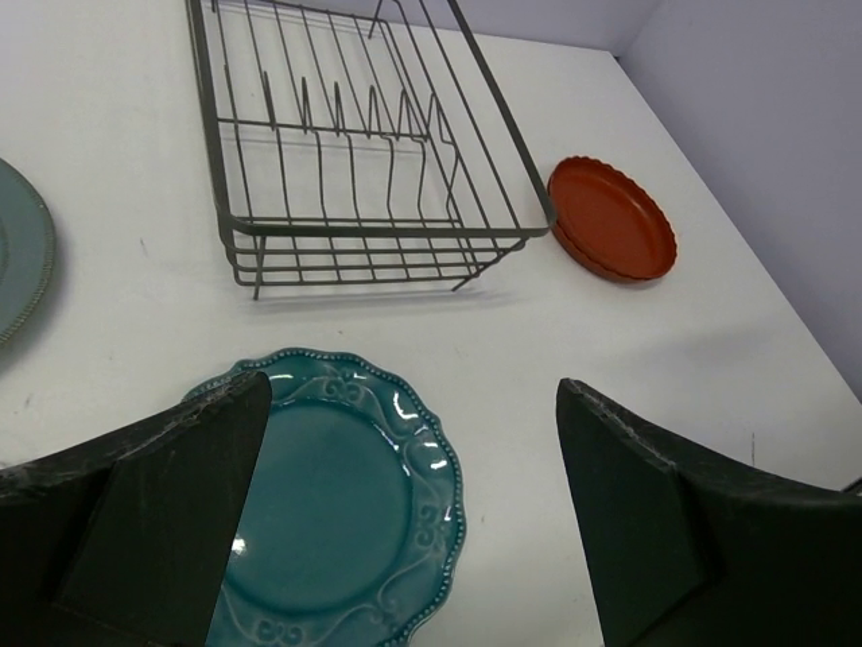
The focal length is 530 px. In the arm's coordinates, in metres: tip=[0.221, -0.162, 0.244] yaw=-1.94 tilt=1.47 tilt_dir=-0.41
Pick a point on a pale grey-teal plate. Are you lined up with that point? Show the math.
Pale grey-teal plate: pixel (24, 219)
Where the gripper would land if lowered straight down: (283, 540)
Error right in the picture ≈ -0.203 m
Error up in the picture ≈ 0.185 m
Picture right, in the arm's axes = (cos(yaw), sin(yaw)) = (cos(-1.94), sin(-1.94)) = (-0.361, -0.933)
Picture up, in the arm's axes = (-sin(yaw), cos(yaw)) = (0.933, -0.361)
Move = error right · picture right + error up · picture up = -0.203 · (-0.361, -0.933) + 0.185 · (0.933, -0.361) = (0.246, 0.123) m
New position = tip + move = (0.221, -0.162) + (0.246, 0.123) = (0.467, -0.039) m
Distance to move = √(0.246² + 0.123²) = 0.275 m
Lined up (within 0.02 m)? 0.275 ≥ 0.02, so no
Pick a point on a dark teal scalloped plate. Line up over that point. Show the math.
Dark teal scalloped plate: pixel (352, 533)
Where the gripper would land if lowered straight down: (283, 540)
Error right in the picture ≈ 0.044 m
Error up in the picture ≈ 0.008 m
Picture right, in the arm's axes = (cos(yaw), sin(yaw)) = (cos(-1.94), sin(-1.94)) = (-0.361, -0.933)
Picture up, in the arm's axes = (-sin(yaw), cos(yaw)) = (0.933, -0.361)
Move = error right · picture right + error up · picture up = 0.044 · (-0.361, -0.933) + 0.008 · (0.933, -0.361) = (-0.008, -0.044) m
New position = tip + move = (0.221, -0.162) + (-0.008, -0.044) = (0.213, -0.206) m
Distance to move = √((-0.008)² + (-0.044)²) = 0.045 m
Already lined up (within 0.02 m)? 0.045 ≥ 0.02, so no
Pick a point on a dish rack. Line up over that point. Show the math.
Dish rack: pixel (364, 154)
Where the gripper would land if lowered straight down: (283, 540)
Error right in the picture ≈ 0.022 m
Error up in the picture ≈ 0.361 m
Picture right, in the arm's axes = (cos(yaw), sin(yaw)) = (cos(-1.94), sin(-1.94)) = (-0.361, -0.933)
Picture up, in the arm's axes = (-sin(yaw), cos(yaw)) = (0.933, -0.361)
Move = error right · picture right + error up · picture up = 0.022 · (-0.361, -0.933) + 0.361 · (0.933, -0.361) = (0.329, -0.151) m
New position = tip + move = (0.221, -0.162) + (0.329, -0.151) = (0.550, -0.313) m
Distance to move = √(0.329² + (-0.151)²) = 0.362 m
Already lined up (within 0.02 m)? 0.362 ≥ 0.02, so no
